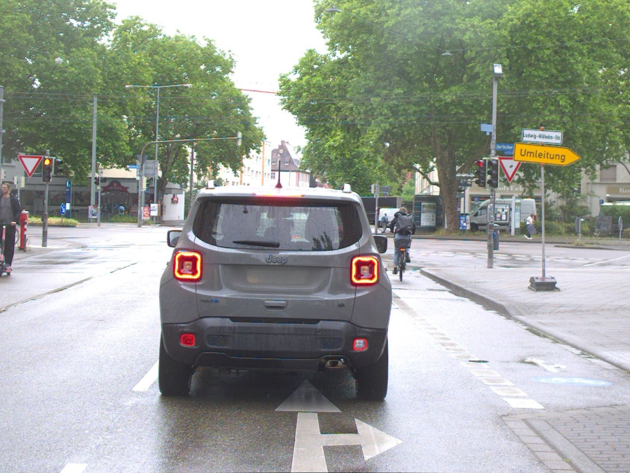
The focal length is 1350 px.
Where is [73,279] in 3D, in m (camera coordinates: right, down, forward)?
(-4.87, 0.87, 27.26)

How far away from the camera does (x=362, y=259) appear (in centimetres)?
996

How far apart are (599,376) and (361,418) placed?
4145mm

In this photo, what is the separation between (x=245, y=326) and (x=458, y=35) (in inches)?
2783

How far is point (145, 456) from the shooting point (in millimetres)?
8275

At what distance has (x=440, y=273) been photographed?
32864mm

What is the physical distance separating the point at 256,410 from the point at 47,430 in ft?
5.52

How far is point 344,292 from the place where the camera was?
9.89m

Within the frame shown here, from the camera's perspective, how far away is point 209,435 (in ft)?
31.3

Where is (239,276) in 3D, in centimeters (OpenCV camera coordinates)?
(-55, 29, 989)

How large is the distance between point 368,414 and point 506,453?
1.52m

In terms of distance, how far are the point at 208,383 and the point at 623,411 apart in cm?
331

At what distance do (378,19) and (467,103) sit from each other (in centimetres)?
717

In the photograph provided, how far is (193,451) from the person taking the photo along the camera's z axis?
27.3ft

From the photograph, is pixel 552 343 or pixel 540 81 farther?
pixel 540 81

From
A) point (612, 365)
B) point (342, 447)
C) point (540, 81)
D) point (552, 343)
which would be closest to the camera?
point (342, 447)

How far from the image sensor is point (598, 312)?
66.1ft

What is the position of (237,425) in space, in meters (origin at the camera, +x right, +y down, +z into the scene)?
(-0.55, 1.34, 9.63)

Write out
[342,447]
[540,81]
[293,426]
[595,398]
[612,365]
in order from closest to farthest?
1. [342,447]
2. [293,426]
3. [595,398]
4. [612,365]
5. [540,81]

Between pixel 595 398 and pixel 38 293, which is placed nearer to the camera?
pixel 595 398

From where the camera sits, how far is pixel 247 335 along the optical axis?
9.79 meters

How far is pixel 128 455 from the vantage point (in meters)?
8.20

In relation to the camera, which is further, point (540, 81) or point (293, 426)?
point (540, 81)
